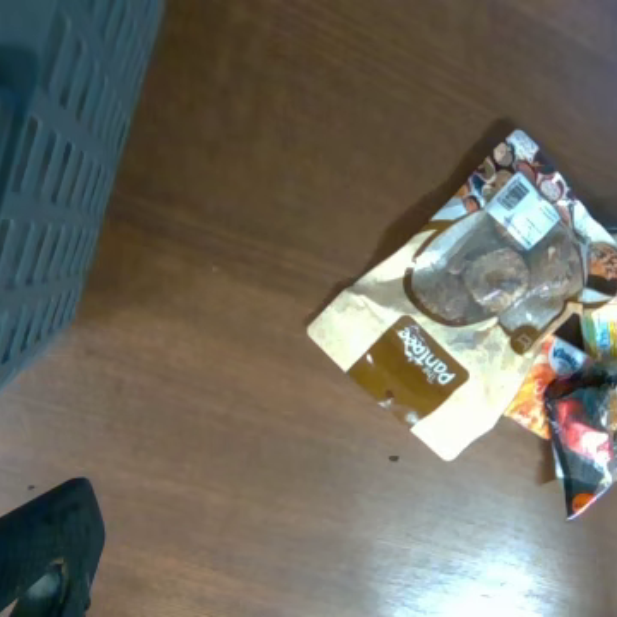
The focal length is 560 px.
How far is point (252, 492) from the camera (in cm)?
43.2
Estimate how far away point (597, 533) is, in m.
0.499
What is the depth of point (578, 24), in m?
0.455
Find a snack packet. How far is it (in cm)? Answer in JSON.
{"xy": [432, 328], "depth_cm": 41.7}
